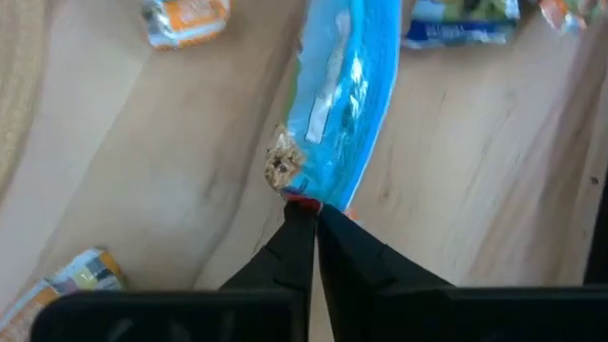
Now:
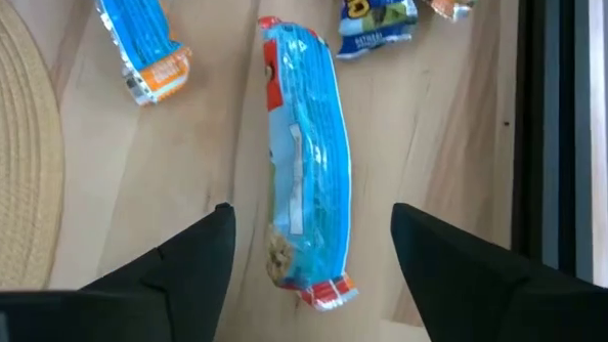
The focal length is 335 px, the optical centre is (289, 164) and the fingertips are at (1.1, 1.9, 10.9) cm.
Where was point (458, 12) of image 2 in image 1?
[569, 25]
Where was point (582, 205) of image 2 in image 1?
out of view
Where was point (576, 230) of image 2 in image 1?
out of view
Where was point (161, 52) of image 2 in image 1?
out of view
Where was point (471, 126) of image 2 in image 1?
[552, 173]
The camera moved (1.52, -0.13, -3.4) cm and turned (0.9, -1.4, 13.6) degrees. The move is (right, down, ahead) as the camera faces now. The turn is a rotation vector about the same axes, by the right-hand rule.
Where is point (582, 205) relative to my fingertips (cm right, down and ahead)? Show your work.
In image 1: out of view, so can't triangulate
Depth by eye ≈ 13.8 cm
Right of the camera ≈ 12.3 cm
Down from the camera ≈ 1.7 cm
Offset = (right, down, depth) - fingertips = (12.3, 1.7, 13.8) - (1.1, 1.9, 10.9) = (11.2, -0.2, 2.9) cm
Would the fingertips close on that exact spot? no
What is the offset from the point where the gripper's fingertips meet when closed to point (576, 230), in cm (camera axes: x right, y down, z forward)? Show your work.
In image 1: out of view, so can't triangulate
Depth by eye ≈ 13.6 cm
Right of the camera ≈ 11.9 cm
Down from the camera ≈ 2.7 cm
Offset = (right, down, depth) - fingertips = (11.9, 2.7, 13.6) - (1.1, 1.9, 10.9) = (10.8, 0.8, 2.7) cm
Would the fingertips close on that exact spot? no
